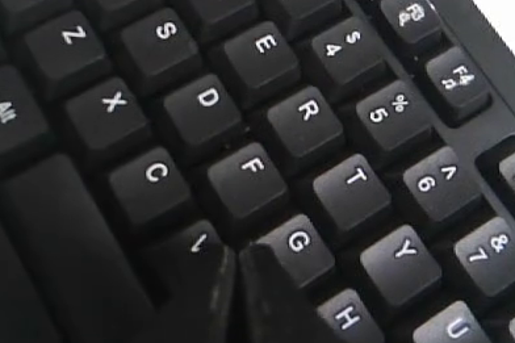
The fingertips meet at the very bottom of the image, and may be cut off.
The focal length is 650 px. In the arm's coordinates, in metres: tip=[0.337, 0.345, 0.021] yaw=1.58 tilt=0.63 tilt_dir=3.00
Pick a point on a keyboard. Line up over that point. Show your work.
Keyboard: pixel (118, 68)
Spot straight below the gripper: (224, 325)
Error right in the image ≈ -0.025 m
Error up in the image ≈ 0.058 m
Image right, in the arm's axes = (cos(yaw), sin(yaw)) = (cos(1.58), sin(1.58)) = (-0.009, 1.000)
Image up, in the arm's axes = (-sin(yaw), cos(yaw)) = (-1.000, -0.009)
Move = error right × image right + error up × image up = -0.025 × (-0.009, 1.000) + 0.058 × (-1.000, -0.009) = (-0.058, -0.026) m
Goal = tip + move = (0.337, 0.345) + (-0.058, -0.026) = (0.279, 0.319) m
Length of the move = √((-0.058)² + (-0.026)²) = 0.064 m
Lined up already (within 0.02 m)? 0.064 ≥ 0.02, so no
